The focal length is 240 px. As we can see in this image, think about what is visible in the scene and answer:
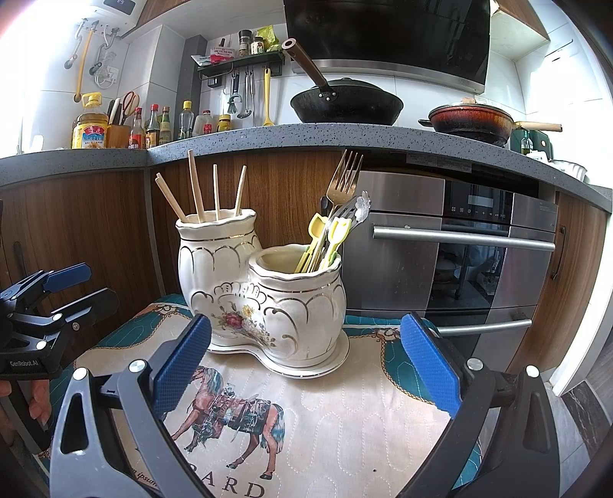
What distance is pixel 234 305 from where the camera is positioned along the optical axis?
0.201 m

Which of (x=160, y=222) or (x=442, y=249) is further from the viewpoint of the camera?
(x=160, y=222)

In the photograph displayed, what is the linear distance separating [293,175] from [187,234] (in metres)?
0.283

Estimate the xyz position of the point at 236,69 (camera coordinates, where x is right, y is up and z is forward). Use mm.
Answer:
(-305, 831, 805)

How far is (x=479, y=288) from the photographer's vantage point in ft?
1.404

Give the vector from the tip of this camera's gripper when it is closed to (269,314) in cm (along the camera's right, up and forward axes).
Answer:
(-2.7, -1.3, 5.0)

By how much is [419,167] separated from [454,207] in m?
0.147

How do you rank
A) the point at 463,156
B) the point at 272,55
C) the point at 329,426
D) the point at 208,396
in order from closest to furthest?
the point at 329,426, the point at 208,396, the point at 463,156, the point at 272,55

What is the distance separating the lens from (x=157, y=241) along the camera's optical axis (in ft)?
1.736

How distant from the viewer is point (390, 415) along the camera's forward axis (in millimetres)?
157

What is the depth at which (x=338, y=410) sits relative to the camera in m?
0.170

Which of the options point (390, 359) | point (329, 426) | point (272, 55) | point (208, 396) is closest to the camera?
point (329, 426)

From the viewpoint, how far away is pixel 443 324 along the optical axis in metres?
0.472

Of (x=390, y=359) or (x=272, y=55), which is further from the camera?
(x=272, y=55)

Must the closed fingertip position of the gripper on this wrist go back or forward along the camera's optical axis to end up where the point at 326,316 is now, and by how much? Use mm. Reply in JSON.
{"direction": "forward", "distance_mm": 56}

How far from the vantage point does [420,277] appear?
0.446 meters

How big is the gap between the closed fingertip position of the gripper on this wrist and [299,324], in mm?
51

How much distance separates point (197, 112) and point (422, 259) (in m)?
1.144

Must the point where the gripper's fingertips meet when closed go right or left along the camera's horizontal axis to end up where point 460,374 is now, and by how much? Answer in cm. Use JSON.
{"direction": "right", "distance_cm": 4.8}

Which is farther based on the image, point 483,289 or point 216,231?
point 483,289

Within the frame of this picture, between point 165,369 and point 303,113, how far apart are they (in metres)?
0.721

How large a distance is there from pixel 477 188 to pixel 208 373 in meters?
0.546

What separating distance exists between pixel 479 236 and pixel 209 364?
1.586 ft

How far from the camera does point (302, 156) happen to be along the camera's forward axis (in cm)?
41.7

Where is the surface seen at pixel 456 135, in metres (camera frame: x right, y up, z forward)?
(0.483, 0.367, 0.560)

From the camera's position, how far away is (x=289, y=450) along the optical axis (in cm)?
13.1

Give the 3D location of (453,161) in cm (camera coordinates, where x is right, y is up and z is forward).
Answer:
(36.3, 21.7, 45.6)
